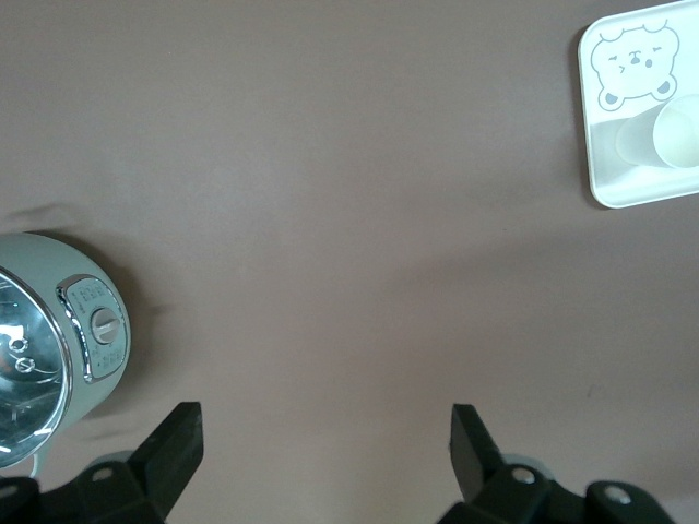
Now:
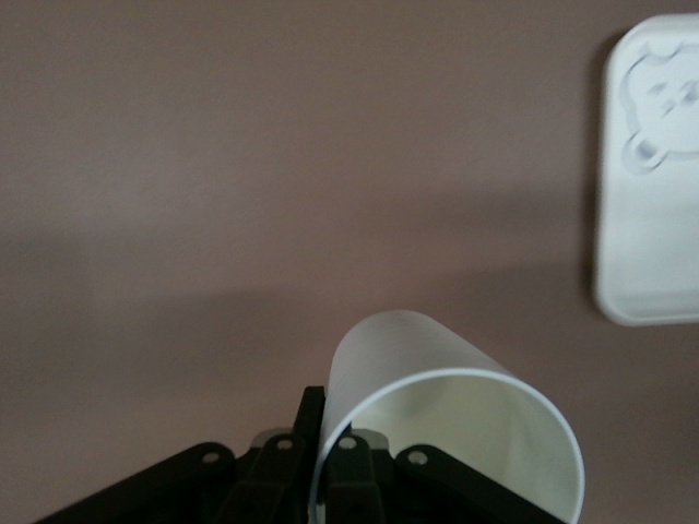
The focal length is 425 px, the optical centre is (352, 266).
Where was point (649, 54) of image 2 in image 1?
[603, 39]
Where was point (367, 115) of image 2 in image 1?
[434, 104]
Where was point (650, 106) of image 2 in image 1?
[609, 71]
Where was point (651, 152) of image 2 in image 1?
[614, 99]
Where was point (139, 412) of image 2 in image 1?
[314, 307]
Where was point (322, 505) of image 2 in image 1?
on the gripper
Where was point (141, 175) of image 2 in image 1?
[303, 160]
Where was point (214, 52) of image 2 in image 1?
[339, 81]
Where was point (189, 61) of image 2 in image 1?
[325, 88]
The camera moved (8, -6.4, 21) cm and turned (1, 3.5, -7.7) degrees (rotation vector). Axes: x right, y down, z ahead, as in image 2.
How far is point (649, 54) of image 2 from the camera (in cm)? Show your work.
Same point in image 1: (603, 39)
Lens distortion: small
With the camera's turn undone = (603, 39) rotated by (-1, -3.5, 7.7) degrees = (593, 88)
Shift in x = 593 - 649 = -56 px
Pixels from centre = 593 - 352 = 241 px
Depth = (focal length × move right - pixels from centre × move ahead) / shift = (425 × 8 - 241 × 21) / (-56) = (3400 - 5061) / (-56) = -1661 / (-56) = 29.7 cm
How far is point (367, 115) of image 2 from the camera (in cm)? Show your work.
Same point in image 1: (434, 104)
Lens distortion: small
With the camera's turn undone = (434, 104) rotated by (-1, -3.5, 7.7) degrees = (427, 125)
Shift in x = 427 - 367 = 60 px
Pixels from centre = 427 - 352 = 75 px
Depth = (focal length × move right - pixels from centre × move ahead) / shift = (425 × 8 - 75 × 21) / 60 = (3400 - 1575) / 60 = 1825 / 60 = 30.4 cm
